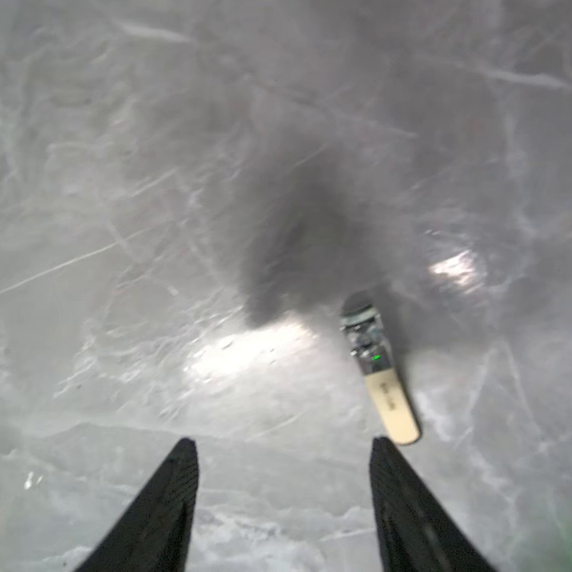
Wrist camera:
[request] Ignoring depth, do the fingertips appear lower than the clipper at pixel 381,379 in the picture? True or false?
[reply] True
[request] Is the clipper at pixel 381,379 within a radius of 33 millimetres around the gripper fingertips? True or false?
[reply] False
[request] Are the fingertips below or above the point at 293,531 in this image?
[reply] Above
